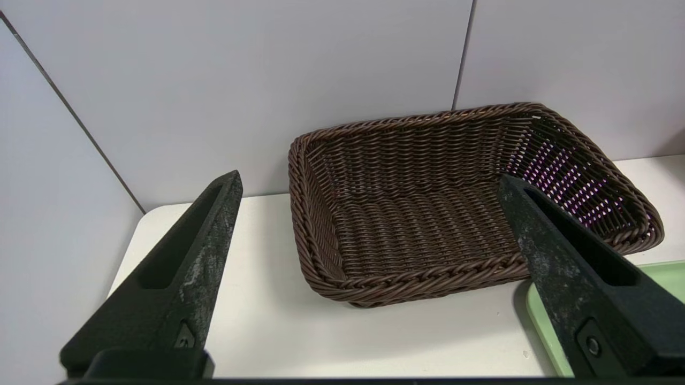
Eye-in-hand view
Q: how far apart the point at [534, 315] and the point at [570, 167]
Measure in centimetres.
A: 15.4 centimetres
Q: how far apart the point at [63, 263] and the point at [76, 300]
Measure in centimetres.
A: 4.0 centimetres
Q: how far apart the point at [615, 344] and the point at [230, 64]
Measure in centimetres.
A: 34.4 centimetres
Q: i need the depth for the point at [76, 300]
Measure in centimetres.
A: 33.4 centimetres
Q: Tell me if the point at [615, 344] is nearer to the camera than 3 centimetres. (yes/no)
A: no
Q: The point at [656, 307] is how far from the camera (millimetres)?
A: 68 millimetres
